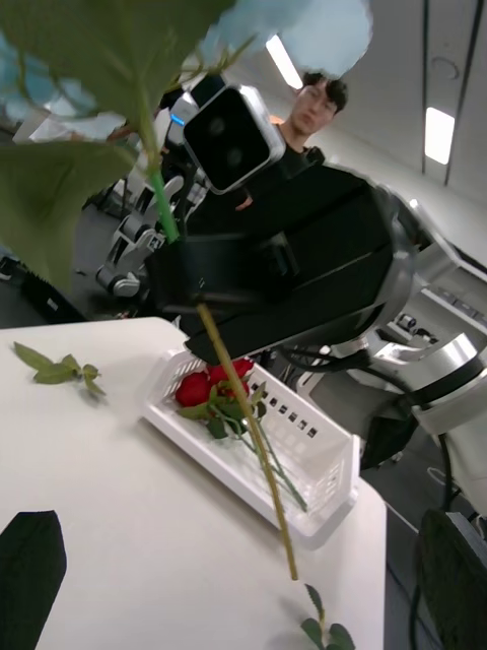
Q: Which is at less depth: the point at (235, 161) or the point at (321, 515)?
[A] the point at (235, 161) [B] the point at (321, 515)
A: A
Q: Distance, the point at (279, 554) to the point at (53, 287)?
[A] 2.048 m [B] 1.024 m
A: A
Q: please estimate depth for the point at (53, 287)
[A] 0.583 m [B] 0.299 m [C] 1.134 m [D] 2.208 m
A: D
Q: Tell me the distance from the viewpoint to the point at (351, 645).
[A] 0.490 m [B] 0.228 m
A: A
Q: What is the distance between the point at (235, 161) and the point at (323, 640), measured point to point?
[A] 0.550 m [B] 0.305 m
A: A
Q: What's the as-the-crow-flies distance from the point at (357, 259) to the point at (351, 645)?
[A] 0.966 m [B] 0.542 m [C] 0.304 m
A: B
